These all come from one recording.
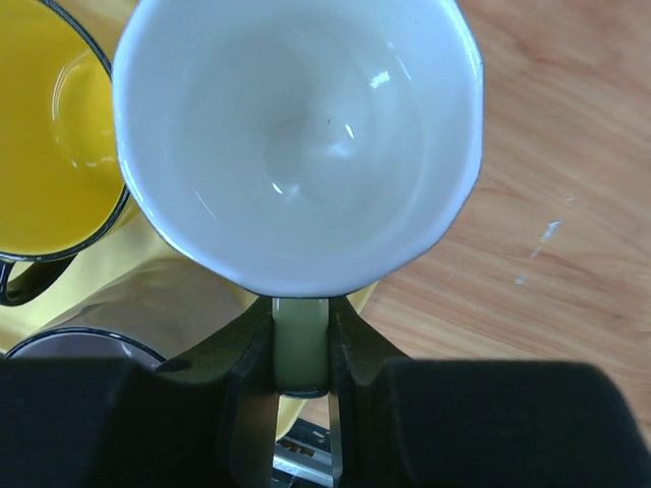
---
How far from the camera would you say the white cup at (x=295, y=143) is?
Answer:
The camera is 10.8 centimetres from the white cup at (x=295, y=143).
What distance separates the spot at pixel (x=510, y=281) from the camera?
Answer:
The camera is 22.5 centimetres from the spot at pixel (x=510, y=281).
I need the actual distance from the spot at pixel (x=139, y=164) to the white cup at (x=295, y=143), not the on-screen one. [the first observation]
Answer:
4.0 centimetres or so.
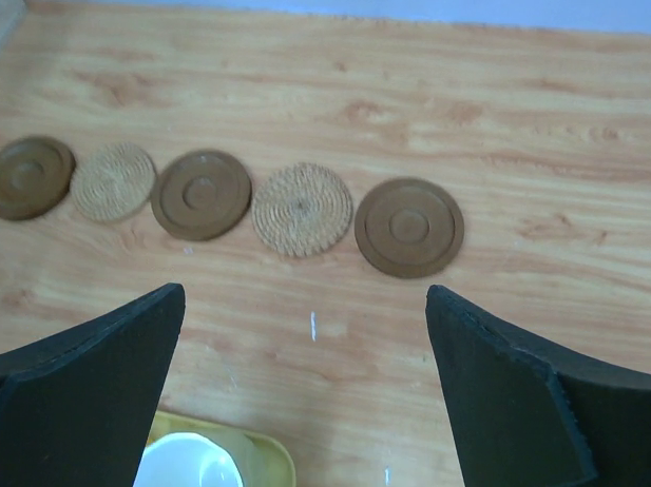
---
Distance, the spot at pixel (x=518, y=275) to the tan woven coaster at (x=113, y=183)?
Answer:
I'd say 44.6 centimetres.
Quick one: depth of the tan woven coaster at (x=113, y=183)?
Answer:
Its depth is about 46.1 centimetres.
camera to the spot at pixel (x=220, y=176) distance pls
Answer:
Around 45.2 centimetres.
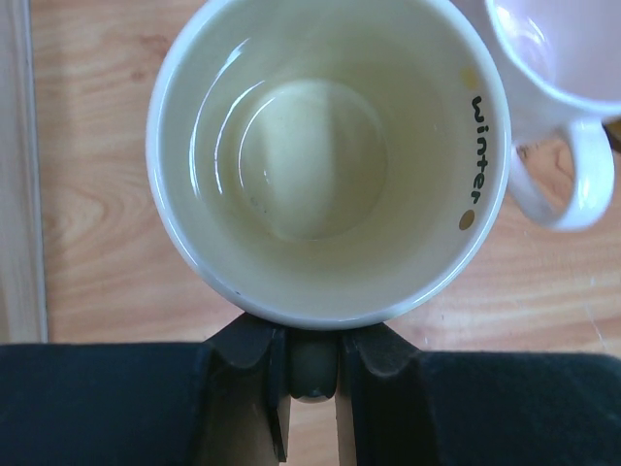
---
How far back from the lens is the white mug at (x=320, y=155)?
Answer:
14.4 centimetres from the camera.
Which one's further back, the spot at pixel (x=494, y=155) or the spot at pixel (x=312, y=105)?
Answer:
The spot at pixel (x=312, y=105) is more distant.
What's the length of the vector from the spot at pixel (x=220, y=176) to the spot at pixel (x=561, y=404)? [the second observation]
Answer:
Looks like 42.7 centimetres.
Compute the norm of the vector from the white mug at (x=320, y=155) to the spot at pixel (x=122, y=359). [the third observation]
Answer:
Estimated: 12.0 centimetres.
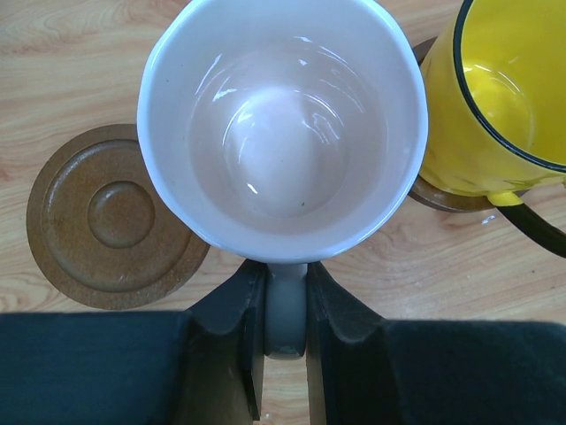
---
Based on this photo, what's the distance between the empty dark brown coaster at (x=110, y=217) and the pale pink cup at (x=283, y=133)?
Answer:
My estimate is 12.9 centimetres.
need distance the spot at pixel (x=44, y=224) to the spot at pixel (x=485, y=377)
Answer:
It comes to 23.5 centimetres.
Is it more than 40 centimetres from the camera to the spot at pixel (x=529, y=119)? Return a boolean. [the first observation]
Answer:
False
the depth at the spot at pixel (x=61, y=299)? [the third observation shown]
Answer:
The spot at pixel (x=61, y=299) sits about 21.9 centimetres away.
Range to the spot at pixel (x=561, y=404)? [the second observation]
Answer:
The camera is 6.8 centimetres from the spot at pixel (x=561, y=404).
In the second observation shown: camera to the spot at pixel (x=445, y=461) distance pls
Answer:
About 34.8 centimetres from the camera.
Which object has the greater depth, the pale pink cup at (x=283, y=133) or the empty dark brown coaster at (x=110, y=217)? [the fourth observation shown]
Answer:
It would be the empty dark brown coaster.
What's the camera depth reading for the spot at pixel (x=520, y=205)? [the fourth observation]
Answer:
It's roughly 17.8 centimetres from the lens.
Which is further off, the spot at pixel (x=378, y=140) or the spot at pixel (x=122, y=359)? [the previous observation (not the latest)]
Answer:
The spot at pixel (x=378, y=140), I'd say.
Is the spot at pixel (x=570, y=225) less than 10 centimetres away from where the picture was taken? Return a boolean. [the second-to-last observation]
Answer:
False
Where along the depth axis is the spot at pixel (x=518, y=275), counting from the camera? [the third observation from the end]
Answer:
Maybe 40.2 centimetres.
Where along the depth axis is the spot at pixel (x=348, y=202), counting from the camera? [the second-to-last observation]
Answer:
Maybe 14.5 centimetres.
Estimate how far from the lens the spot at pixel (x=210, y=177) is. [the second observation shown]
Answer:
45.3 centimetres from the camera.
